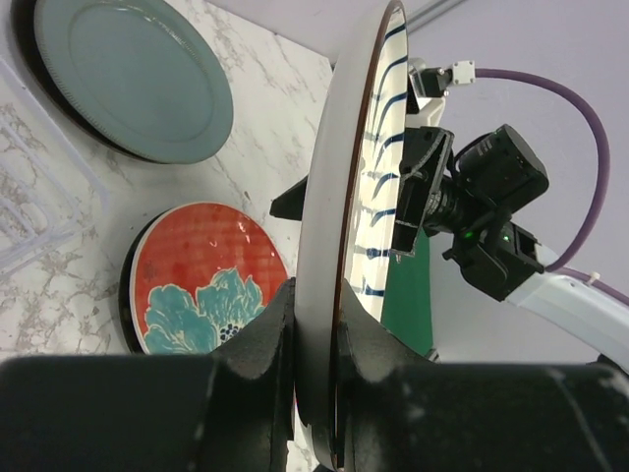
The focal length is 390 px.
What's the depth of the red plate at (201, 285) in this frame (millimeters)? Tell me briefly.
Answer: Somewhere near 422 mm.
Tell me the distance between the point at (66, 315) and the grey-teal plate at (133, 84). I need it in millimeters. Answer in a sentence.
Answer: The distance is about 253 mm.
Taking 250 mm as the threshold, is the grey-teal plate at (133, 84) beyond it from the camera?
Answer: yes
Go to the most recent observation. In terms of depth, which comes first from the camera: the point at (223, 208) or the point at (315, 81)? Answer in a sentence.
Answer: I'd say the point at (223, 208).
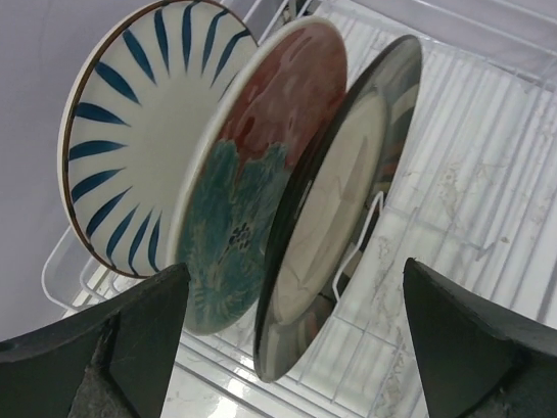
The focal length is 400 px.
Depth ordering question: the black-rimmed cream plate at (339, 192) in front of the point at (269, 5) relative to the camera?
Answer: yes
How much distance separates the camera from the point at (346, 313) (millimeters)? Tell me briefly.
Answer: 357 mm or so.
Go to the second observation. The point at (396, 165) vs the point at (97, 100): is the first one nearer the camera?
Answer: no
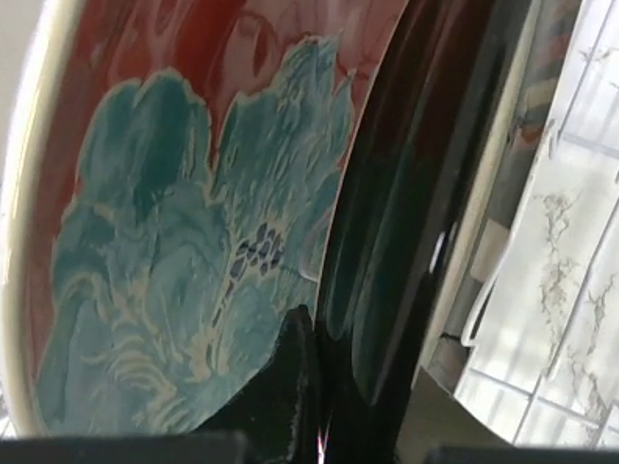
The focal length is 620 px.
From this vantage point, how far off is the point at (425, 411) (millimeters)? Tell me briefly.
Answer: Looks like 83 mm.
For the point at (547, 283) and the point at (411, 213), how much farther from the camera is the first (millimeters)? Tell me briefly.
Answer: 193 mm.
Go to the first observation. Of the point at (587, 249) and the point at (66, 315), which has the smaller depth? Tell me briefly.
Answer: Going with the point at (66, 315).
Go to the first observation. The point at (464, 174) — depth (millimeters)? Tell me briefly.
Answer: Looks like 355 mm.
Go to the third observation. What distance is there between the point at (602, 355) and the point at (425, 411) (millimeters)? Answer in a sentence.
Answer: My estimate is 220 mm.
